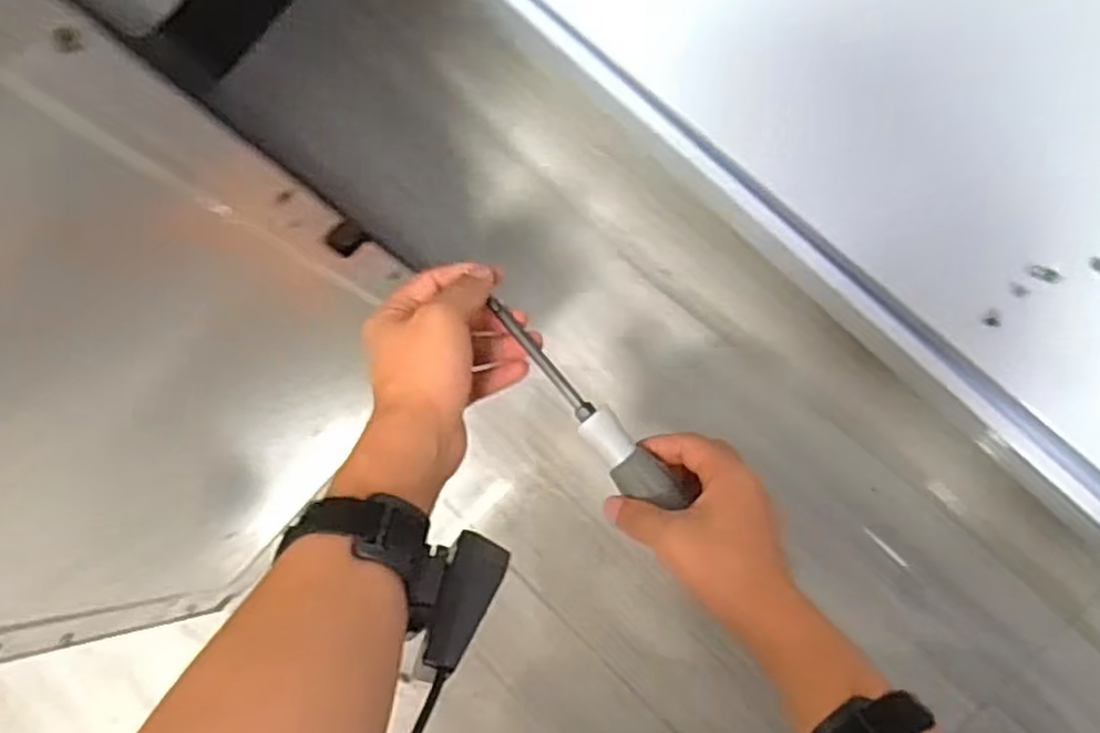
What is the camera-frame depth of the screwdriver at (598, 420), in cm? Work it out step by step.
Edges: (487, 305), (700, 495)
Actual span across the view ≈ 16.5 cm
Span in pixels = √((700 - 487)² + (495 - 305)²) = 285 px
Focal length ≈ 800 px
Depth = focal length · actual span / span in pixels = 800 · 16.5 / 285 = 46.3 cm
